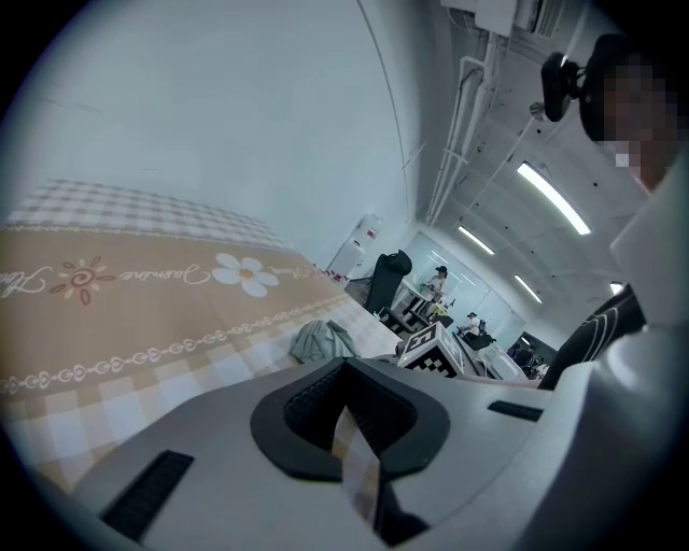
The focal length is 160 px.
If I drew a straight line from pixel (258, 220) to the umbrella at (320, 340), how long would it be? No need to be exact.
33 inches
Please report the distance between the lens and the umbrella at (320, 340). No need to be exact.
10 inches
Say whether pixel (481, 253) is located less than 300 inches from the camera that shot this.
yes
